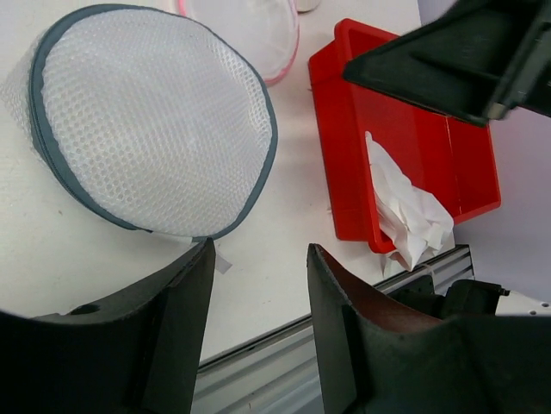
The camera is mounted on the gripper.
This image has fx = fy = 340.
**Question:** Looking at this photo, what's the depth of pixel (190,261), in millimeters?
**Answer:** 115mm

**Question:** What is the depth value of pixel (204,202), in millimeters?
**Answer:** 217mm

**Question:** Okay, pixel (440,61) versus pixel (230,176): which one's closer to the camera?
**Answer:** Pixel (440,61)

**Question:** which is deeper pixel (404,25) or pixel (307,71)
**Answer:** Pixel (404,25)

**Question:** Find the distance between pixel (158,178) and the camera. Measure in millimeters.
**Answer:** 198mm

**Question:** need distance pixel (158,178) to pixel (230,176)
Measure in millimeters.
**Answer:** 51mm

